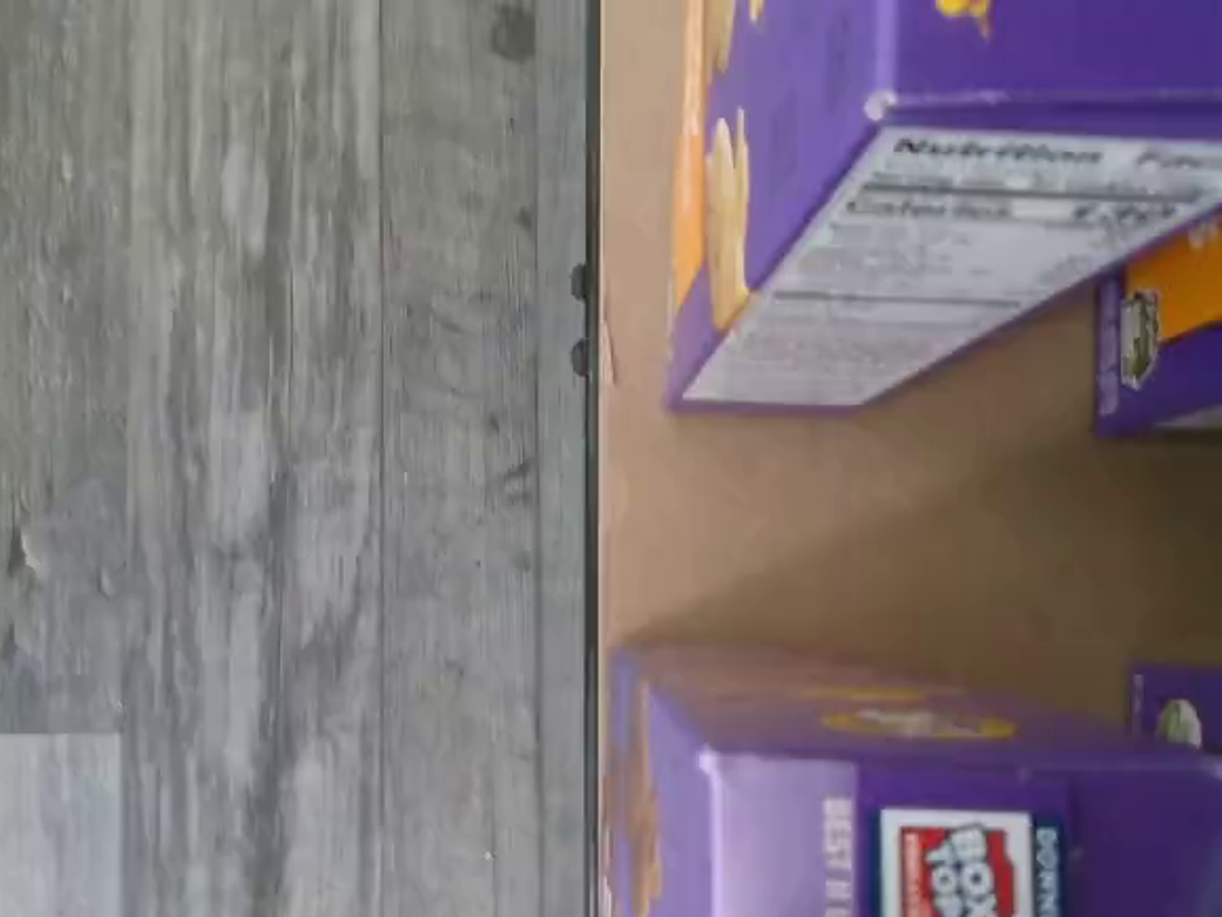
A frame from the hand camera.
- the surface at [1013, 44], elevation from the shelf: 201 mm
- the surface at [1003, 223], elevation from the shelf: 168 mm
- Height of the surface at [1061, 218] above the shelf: 170 mm
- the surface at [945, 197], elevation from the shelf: 177 mm
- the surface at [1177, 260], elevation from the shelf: 45 mm
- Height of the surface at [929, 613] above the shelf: 0 mm
